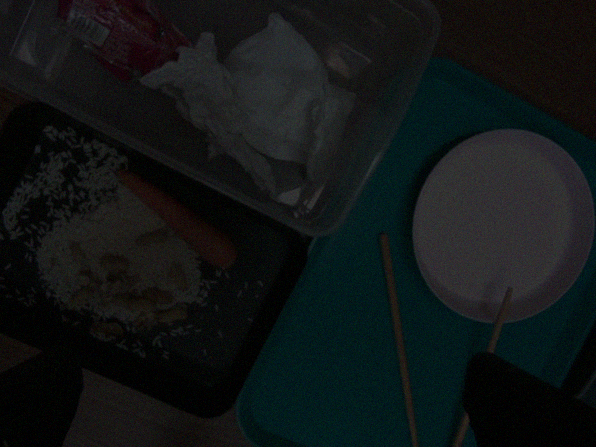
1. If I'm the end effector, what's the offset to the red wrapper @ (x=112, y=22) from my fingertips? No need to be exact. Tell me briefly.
Looks like 13 cm to the left, 8 cm up and 30 cm forward.
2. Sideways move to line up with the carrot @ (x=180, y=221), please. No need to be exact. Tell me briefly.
Close to 8 cm to the left.
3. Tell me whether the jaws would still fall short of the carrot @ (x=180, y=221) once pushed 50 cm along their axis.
no
